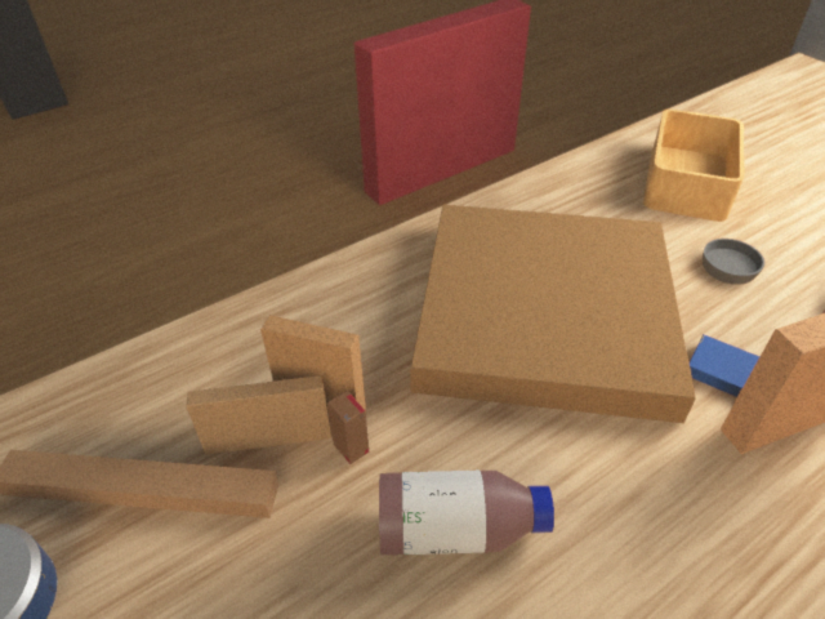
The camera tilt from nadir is 45°.
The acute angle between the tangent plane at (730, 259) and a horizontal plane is 0°.
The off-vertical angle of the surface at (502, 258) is 90°.
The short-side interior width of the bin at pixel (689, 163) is 80 mm.
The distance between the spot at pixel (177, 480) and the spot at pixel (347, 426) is 125 mm.
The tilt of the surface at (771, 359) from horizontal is 90°.
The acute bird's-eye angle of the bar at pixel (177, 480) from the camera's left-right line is 5°.
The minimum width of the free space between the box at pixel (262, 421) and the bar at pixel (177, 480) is 19 mm.
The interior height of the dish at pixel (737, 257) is 11 mm.
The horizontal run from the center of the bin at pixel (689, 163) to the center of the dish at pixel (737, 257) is 147 mm.
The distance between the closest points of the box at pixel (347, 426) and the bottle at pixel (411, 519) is 36 mm.
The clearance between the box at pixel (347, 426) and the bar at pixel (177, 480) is 50 mm.
